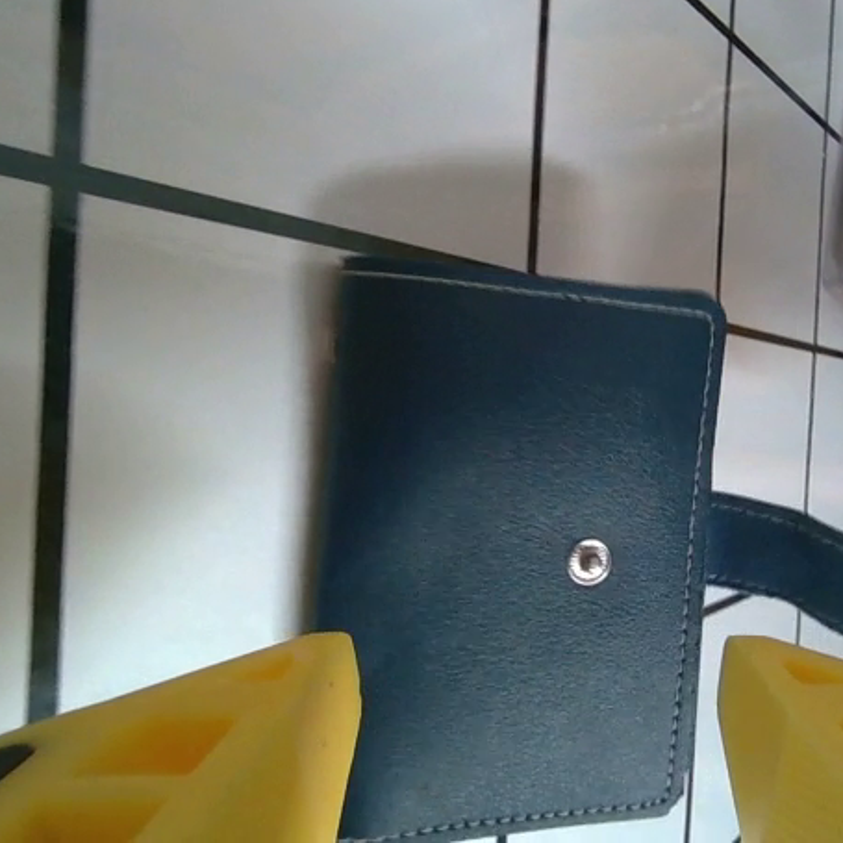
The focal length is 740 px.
From which side should air be blown at the round metal stud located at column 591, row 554 to move it away from the photo's middle, right or left?
Answer: Left
Would shoving the round metal stud leftward bring it closer to the middle of the picture?
Answer: Yes
